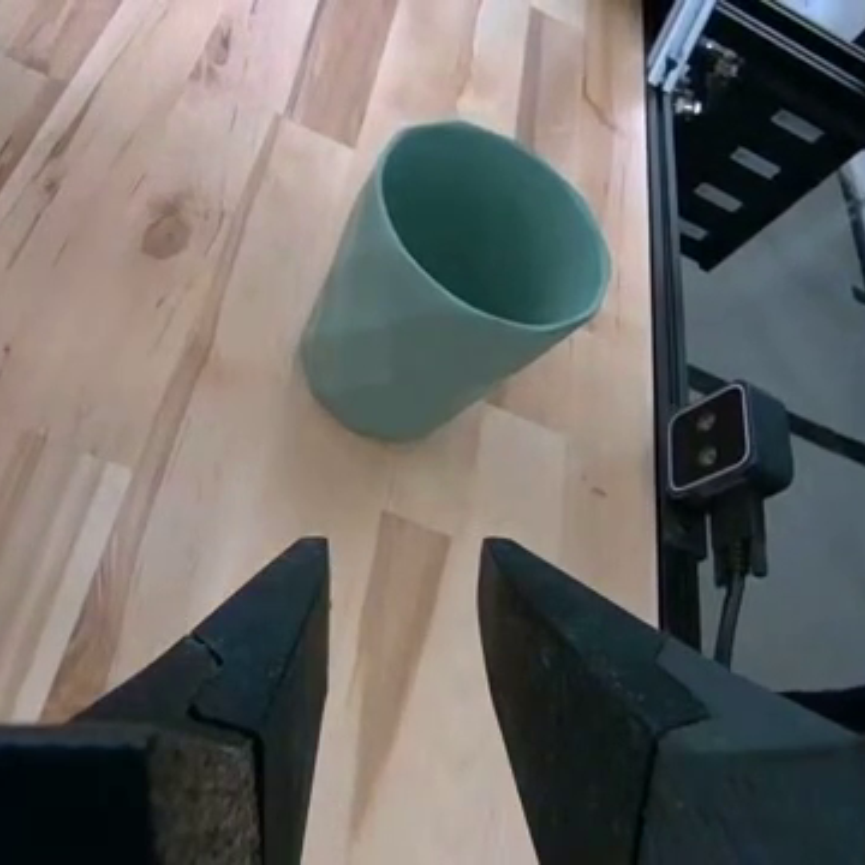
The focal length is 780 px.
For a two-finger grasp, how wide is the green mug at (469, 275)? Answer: About 7.8 cm.
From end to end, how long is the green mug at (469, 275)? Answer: About 12.0 cm.
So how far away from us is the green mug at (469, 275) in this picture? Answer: About 32.2 cm.
